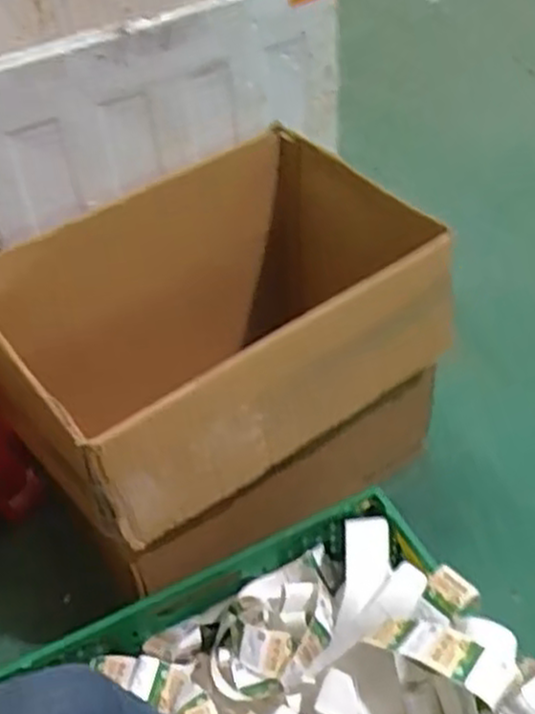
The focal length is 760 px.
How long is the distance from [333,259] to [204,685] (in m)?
0.660

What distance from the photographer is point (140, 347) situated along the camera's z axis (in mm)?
1336

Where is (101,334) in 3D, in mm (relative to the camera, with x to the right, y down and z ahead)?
(-284, -39, 1290)

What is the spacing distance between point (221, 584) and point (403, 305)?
462 mm

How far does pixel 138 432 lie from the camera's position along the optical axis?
861mm

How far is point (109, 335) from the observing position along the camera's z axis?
129.9cm

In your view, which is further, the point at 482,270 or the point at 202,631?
the point at 482,270

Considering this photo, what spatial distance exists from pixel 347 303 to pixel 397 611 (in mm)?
400

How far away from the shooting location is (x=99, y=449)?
84.7 cm

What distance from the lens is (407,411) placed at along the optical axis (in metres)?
1.234

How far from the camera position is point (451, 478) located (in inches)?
54.20

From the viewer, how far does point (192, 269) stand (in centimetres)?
130.1

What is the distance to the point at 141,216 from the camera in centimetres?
119.6

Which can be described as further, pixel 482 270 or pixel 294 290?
pixel 482 270

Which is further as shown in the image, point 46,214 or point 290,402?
point 46,214

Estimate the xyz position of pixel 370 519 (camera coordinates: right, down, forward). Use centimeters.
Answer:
(14.7, 23.1, 110.2)

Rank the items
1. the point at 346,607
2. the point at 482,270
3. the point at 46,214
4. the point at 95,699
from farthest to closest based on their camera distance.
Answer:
the point at 482,270 → the point at 46,214 → the point at 346,607 → the point at 95,699

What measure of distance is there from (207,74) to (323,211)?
0.286 m

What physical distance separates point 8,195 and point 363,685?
2.974 feet

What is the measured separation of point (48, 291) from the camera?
3.931 ft

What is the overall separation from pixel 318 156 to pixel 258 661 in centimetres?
75.8

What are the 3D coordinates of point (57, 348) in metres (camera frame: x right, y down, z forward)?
(-0.354, -0.014, 1.268)

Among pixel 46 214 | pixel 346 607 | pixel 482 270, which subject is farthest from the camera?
pixel 482 270
